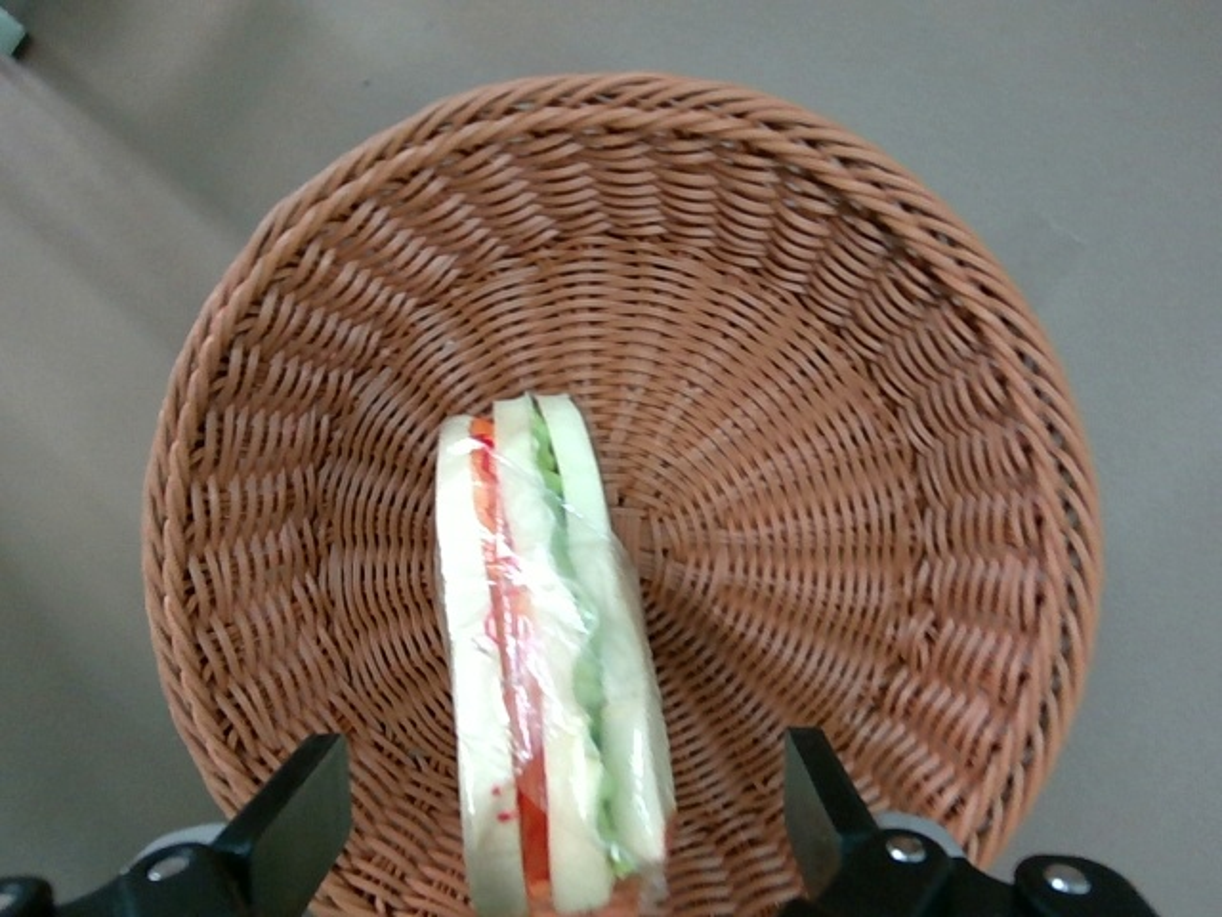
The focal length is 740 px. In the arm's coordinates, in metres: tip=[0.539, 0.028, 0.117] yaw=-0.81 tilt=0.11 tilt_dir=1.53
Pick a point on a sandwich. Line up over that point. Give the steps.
Sandwich: at (543, 669)
Going straight down, the gripper lands at: (573, 675)
Gap right in the picture: about -0.008 m
Gap up in the picture: about 0.001 m
Picture right, in the arm's axes = (cos(yaw), sin(yaw)) = (cos(-0.81), sin(-0.81)) = (0.689, -0.724)
Picture up, in the arm's axes = (-sin(yaw), cos(yaw)) = (0.724, 0.689)
Move = gap right * picture right + gap up * picture up = -0.008 * (0.689, -0.724) + 0.001 * (0.724, 0.689) = (-0.005, 0.006) m
Target = tip + move = (0.539, 0.028) + (-0.005, 0.006) = (0.534, 0.034) m
Distance to move = sqrt((-0.005)^2 + 0.006^2) = 0.008 m
Lined up to begin with (within 0.02 m)? 0.008 < 0.02, so yes
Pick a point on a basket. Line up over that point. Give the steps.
Basket: at (862, 442)
Going straight down, the gripper lands at: (573, 675)
Gap right in the picture: about 0.091 m
Gap up in the picture: about 0.052 m
Picture right, in the arm's axes = (cos(yaw), sin(yaw)) = (cos(-0.81), sin(-0.81)) = (0.689, -0.724)
Picture up, in the arm's axes = (-sin(yaw), cos(yaw)) = (0.724, 0.689)
Move = gap right * picture right + gap up * picture up = 0.091 * (0.689, -0.724) + 0.052 * (0.724, 0.689) = (0.100, -0.030) m
Target = tip + move = (0.539, 0.028) + (0.100, -0.030) = (0.639, -0.002) m
Distance to move = sqrt(0.100^2 + (-0.030)^2) = 0.104 m
Lined up to begin with (within 0.02 m)? 0.104 >= 0.02, so no
